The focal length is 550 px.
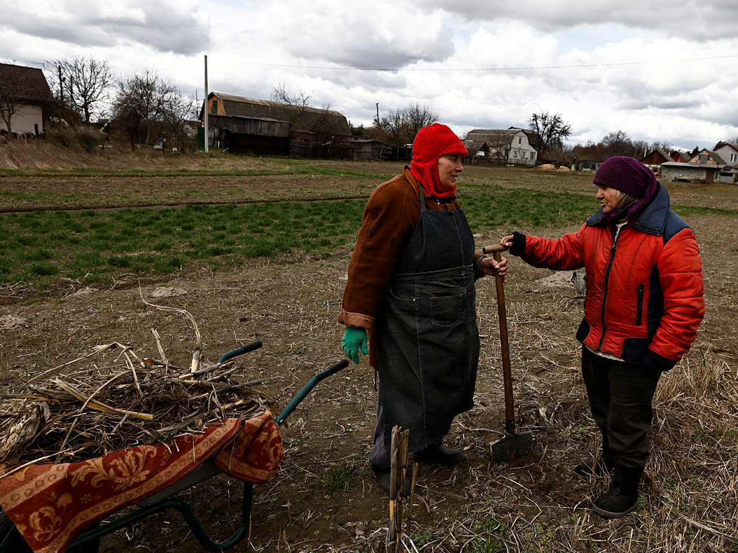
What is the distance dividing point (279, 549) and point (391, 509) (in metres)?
0.55

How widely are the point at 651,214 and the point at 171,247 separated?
939 centimetres

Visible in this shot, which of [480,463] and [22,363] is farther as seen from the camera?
[22,363]

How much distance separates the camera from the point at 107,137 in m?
30.2

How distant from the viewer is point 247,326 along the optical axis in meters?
6.68

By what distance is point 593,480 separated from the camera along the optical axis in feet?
11.6

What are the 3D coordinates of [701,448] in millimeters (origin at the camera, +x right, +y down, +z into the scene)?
(2491, 1296, 3802)

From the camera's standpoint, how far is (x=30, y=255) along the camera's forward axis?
31.5 ft

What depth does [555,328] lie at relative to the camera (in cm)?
661

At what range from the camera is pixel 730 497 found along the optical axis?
3.23 m

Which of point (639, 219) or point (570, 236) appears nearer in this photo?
point (639, 219)

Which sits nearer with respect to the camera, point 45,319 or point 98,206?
point 45,319

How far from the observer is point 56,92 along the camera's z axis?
4598 cm

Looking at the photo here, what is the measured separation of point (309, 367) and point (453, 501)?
7.95ft

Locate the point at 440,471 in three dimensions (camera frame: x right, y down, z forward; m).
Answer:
(0.51, 1.35, 3.78)

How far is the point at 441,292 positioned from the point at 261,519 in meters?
1.72

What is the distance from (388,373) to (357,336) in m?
0.33

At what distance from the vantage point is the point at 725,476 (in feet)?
11.3

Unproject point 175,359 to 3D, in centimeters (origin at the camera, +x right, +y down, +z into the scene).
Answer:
(-185, 80, 570)

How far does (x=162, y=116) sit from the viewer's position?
39052 mm

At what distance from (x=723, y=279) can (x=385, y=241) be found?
9.02 meters

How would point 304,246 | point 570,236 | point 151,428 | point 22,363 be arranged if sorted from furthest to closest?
1. point 304,246
2. point 22,363
3. point 570,236
4. point 151,428

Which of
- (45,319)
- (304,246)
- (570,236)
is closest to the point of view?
(570,236)
